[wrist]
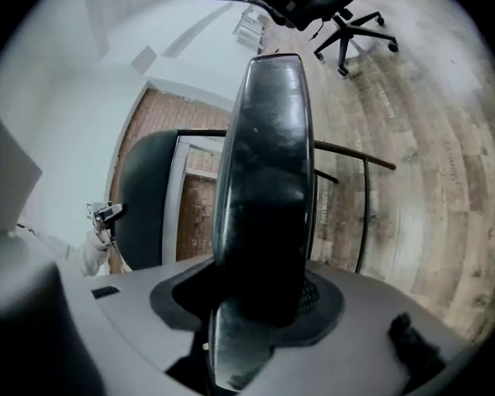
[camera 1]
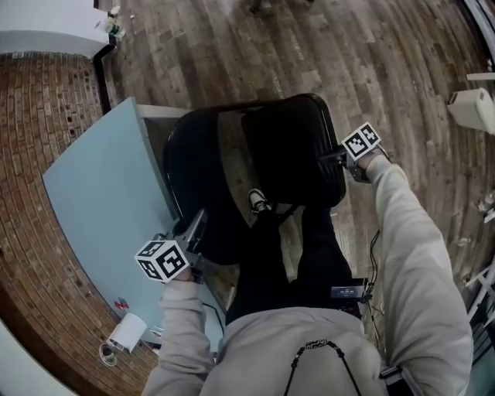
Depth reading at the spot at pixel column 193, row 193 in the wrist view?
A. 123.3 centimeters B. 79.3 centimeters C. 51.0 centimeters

A

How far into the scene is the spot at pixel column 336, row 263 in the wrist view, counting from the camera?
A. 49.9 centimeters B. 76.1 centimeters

A

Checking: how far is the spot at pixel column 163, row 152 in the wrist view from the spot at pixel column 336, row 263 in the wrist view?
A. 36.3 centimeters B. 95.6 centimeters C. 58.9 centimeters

B

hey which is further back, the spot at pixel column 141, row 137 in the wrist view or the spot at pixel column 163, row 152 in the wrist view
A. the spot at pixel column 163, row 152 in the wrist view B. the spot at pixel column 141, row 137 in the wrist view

B

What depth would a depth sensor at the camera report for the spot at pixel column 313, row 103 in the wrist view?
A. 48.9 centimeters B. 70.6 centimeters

B

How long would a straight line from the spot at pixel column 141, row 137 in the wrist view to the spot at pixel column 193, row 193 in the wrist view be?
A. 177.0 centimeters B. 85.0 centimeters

B

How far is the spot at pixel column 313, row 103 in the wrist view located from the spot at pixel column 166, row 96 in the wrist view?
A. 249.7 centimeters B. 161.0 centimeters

B

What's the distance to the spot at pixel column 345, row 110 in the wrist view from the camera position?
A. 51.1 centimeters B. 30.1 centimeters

A

